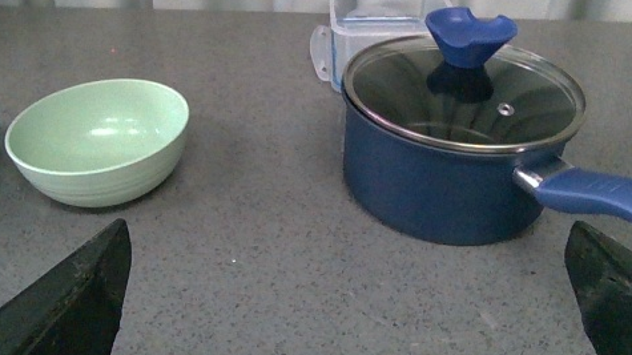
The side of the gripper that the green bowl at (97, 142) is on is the left.
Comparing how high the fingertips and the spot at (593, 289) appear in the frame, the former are higher.
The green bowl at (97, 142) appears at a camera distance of 46 cm.
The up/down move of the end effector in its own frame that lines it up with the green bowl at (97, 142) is 18 cm down.
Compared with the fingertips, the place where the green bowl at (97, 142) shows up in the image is higher.
